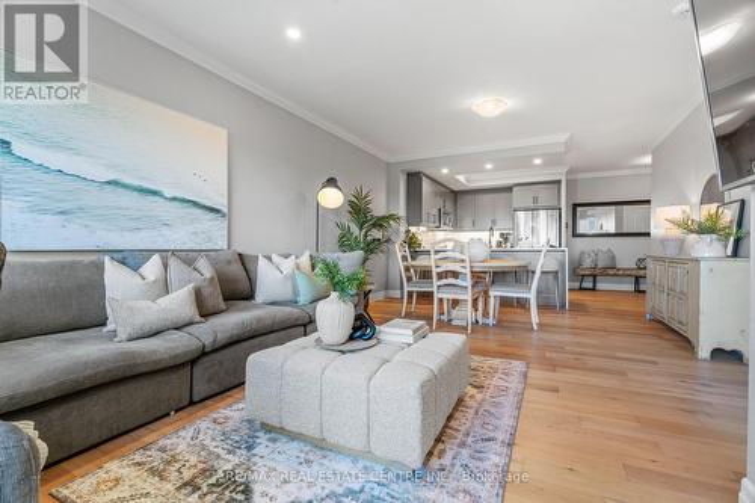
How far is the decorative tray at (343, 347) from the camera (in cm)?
174.4
